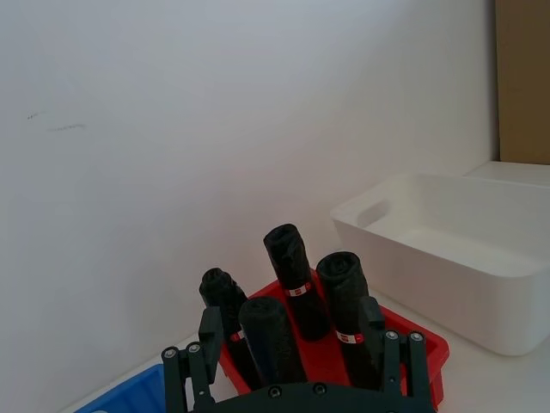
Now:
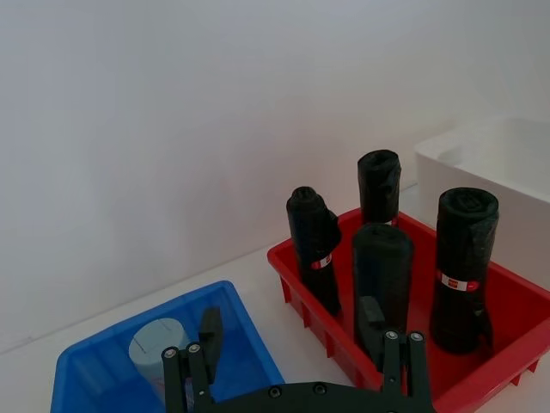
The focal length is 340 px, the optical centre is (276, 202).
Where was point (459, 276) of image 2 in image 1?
[346, 331]
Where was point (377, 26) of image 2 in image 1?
[281, 117]
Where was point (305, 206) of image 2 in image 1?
[213, 286]
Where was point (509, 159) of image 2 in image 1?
[423, 209]
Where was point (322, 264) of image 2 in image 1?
[241, 336]
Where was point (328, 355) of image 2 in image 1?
out of view
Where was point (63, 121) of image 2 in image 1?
[3, 239]
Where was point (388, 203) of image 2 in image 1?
[295, 271]
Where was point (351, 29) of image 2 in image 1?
[257, 123]
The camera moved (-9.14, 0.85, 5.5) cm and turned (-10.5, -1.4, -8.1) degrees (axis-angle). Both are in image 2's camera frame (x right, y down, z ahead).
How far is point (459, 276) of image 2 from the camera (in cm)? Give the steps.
Same point in image 1: (346, 331)
Lens distortion: small
With the camera's turn undone = (346, 331) rotated by (10.5, 1.4, 8.1) degrees = (337, 273)
Parallax in x = 337 − 459 = -122 px
Pixels from centre = 337 − 276 = 61 px
Depth = (focal length × move right − pixels from centre × move ahead) ÷ parallax = (340 × (-9.14) − 61 × 5.5) ÷ (-122) = (-3107.6 − 335.5) ÷ (-122) = -3443.1 ÷ (-122) = 28.2 cm
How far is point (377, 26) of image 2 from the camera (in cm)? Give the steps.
Same point in image 1: (281, 117)
Lens distortion: small
With the camera's turn undone = (281, 117) rotated by (10.5, 1.4, 8.1) degrees = (307, 49)
Parallax in x = 307 − 377 = -70 px
Pixels from centre = 307 − 276 = 31 px
Depth = (focal length × move right − pixels from centre × move ahead) ÷ parallax = (340 × (-9.14) − 31 × 5.5) ÷ (-70) = (-3107.6 − 170.5) ÷ (-70) = -3278.1 ÷ (-70) = 46.8 cm
